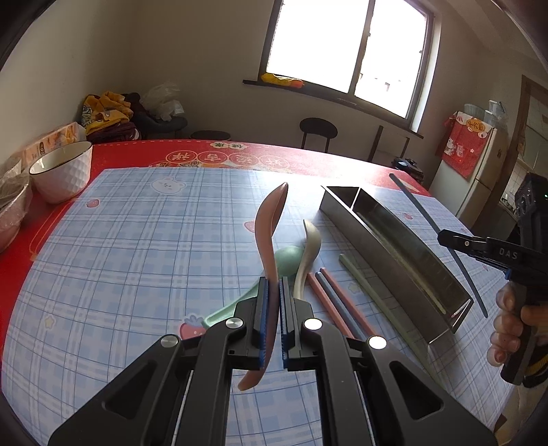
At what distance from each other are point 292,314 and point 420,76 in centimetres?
218.1

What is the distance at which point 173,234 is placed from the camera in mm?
237

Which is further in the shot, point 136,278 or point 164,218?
point 164,218

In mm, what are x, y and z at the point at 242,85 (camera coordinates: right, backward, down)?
(-176, -1024, -832)

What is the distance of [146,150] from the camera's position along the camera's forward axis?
1.433 ft

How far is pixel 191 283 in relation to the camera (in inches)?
7.48

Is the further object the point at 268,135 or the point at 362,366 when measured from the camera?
the point at 268,135

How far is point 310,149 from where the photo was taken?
1.330 metres

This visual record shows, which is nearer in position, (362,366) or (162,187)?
(362,366)

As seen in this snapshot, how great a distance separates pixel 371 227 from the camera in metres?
0.332

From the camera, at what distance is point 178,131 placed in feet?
3.514

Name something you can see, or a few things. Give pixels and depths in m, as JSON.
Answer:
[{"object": "pink spoon", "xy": [269, 240], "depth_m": 0.133}]

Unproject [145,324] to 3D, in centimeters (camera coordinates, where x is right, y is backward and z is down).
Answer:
(-10.9, -14.4, 8.3)

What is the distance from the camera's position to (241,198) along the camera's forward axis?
0.327 meters

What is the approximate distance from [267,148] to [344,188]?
0.987 ft

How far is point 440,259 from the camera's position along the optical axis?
30.2 centimetres

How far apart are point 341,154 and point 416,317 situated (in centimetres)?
144.4

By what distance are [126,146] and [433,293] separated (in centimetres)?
74.1
